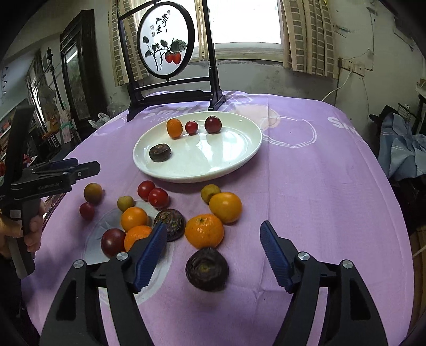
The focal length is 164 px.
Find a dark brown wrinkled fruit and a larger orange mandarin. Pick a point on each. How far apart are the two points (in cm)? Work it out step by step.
Dark brown wrinkled fruit: at (159, 152), depth ≈ 28.8 cm
Larger orange mandarin: at (204, 231), depth ≈ 16.6 cm
Offset in the image plane ≈ 13.8 cm
Depth offset = 28.8 - 16.6 = 12.2 cm
Straight-line distance = sqrt(offset in the image plane^2 + depth offset^2) = sqrt(13.8^2 + 12.2^2) = 18.4 cm
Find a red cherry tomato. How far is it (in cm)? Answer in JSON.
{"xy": [190, 127], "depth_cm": 35.3}
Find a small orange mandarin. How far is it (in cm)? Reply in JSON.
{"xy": [174, 128], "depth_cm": 34.2}
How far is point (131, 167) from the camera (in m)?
0.31
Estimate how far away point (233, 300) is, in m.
0.13
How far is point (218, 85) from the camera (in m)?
0.47
